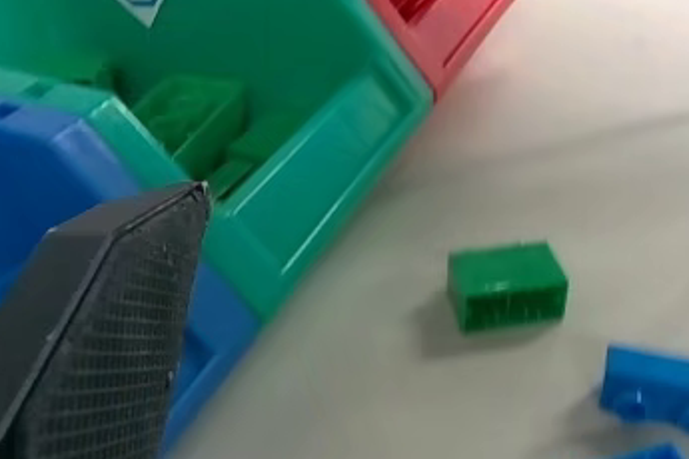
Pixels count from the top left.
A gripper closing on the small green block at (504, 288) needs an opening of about 23 mm.
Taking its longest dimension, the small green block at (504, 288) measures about 34 mm.
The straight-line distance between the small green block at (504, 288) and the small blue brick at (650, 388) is 50 mm.
